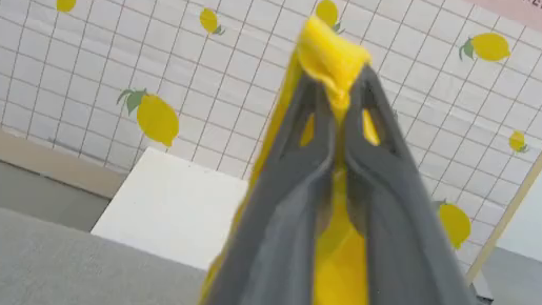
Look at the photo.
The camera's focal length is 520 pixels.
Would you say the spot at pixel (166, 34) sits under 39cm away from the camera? No.
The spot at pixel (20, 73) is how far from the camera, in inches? The spot at pixel (20, 73) lies at roughly 36.3in from the camera.
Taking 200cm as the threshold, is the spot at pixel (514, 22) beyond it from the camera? No.
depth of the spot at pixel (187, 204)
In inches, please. From the lens, the spot at pixel (187, 204) is about 35.2in away.
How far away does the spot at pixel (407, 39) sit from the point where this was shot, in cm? From the viewpoint of this photo, the spot at pixel (407, 39) is 82.9cm away.
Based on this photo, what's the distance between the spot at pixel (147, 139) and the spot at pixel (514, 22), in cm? The direct distance between the spot at pixel (147, 139) and the spot at pixel (514, 22) works out to 67.3cm.
